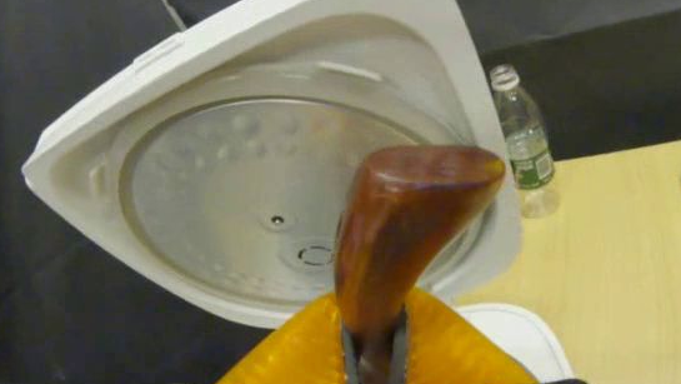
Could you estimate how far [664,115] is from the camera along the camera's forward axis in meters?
0.46

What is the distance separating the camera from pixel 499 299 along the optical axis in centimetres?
43.3

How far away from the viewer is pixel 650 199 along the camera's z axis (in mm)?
407

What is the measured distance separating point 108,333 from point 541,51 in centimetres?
103.2

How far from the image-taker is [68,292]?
0.67m

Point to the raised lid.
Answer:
(265,173)

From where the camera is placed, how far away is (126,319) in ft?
2.32

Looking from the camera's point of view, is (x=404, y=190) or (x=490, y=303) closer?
(x=404, y=190)

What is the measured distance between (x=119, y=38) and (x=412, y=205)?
0.59 m

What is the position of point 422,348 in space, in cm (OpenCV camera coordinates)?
(2.2, 5.0, 10.2)

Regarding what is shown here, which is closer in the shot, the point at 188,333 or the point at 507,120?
the point at 507,120

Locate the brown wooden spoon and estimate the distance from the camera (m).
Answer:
[415,198], 0.079 m

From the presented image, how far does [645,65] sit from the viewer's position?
0.43 metres

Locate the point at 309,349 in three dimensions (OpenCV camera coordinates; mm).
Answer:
(-9, 51, 105)

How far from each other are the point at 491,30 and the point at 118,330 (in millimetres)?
959

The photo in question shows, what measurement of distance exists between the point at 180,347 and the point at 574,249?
30.04 inches

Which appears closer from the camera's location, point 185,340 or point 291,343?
point 291,343

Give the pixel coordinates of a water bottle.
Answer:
(522, 128)

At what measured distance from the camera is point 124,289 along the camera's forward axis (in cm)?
66.5

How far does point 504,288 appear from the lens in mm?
441
